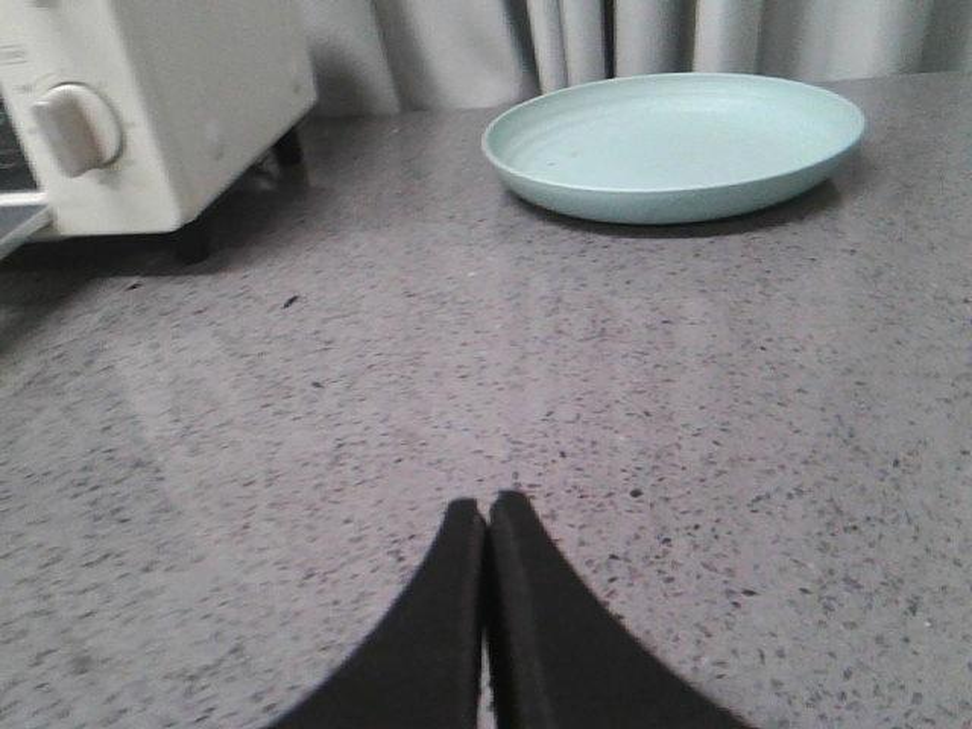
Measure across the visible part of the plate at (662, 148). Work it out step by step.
Actual size ≈ 18.9 cm
Opposite edges: (483, 148), (852, 148)
Size in the image = 852 - 483 = 369 px
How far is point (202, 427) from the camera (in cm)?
26.7
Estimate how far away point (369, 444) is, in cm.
25.1
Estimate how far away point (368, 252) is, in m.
0.381
